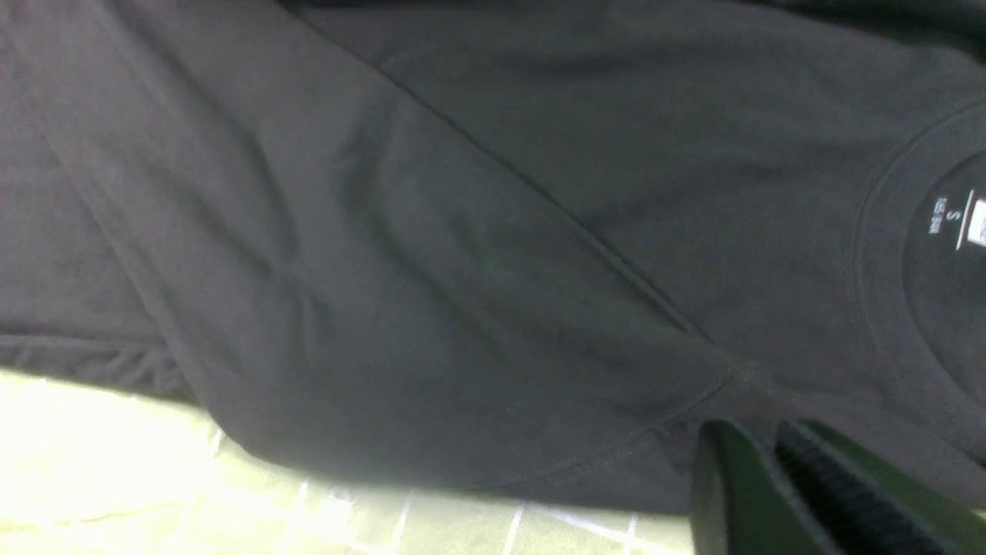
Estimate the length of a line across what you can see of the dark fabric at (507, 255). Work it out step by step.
Physical size: about 43.7 cm
Endpoints: (11, 255), (903, 255)
Apparent size = 903 - 11 = 892 px
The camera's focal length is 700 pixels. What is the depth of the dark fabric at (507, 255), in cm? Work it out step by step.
Depth = focal length * physical size / apparent size = 700 * 43.7 / 892 = 34.3 cm
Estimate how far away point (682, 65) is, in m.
0.36
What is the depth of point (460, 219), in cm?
34.4
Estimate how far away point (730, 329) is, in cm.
32.0
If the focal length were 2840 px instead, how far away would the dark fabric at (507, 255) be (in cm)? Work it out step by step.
Depth = focal length * physical size / apparent size = 2840 * 43.7 / 892 = 139.1 cm
